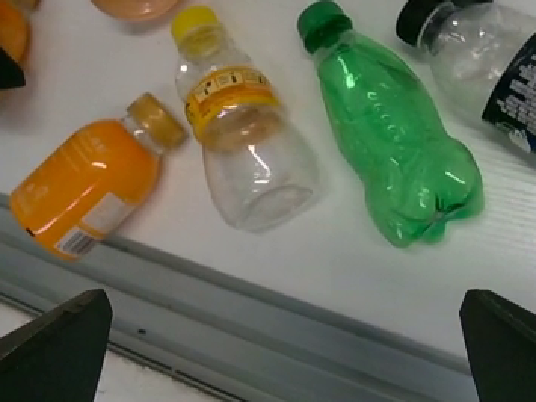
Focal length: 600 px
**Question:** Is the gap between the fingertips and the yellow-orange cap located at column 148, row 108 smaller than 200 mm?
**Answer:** No

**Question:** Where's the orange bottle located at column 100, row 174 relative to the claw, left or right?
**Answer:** left

